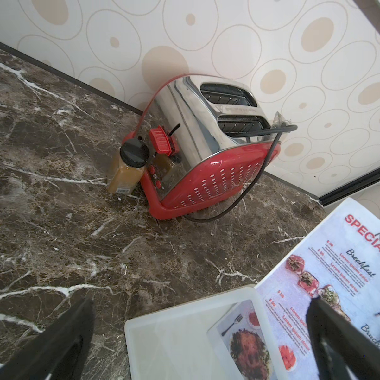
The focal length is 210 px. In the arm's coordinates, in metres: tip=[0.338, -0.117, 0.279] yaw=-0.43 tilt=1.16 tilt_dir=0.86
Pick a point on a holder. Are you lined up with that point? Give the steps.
Holder: pixel (177, 342)
Where the gripper would land if lowered vertically: (90, 335)
Offset right in the image ≈ 0.078 m
Offset up in the image ≈ -0.008 m
Image right, in the arm's axes = (cos(yaw), sin(yaw)) = (cos(-0.43), sin(-0.43)) = (0.909, -0.417)
Image up, in the arm's axes = (-sin(yaw), cos(yaw)) = (0.417, 0.909)
Move = offset right × image right + offset up × image up = 0.078 × (0.909, -0.417) + (-0.008) × (0.417, 0.909) = (0.068, -0.040) m
Target = tip + move = (0.338, -0.117) + (0.068, -0.040) = (0.406, -0.157) m
Distance to move = √(0.068² + (-0.040)²) = 0.079 m
Lined up (within 0.02 m)? 0.079 ≥ 0.02, so no
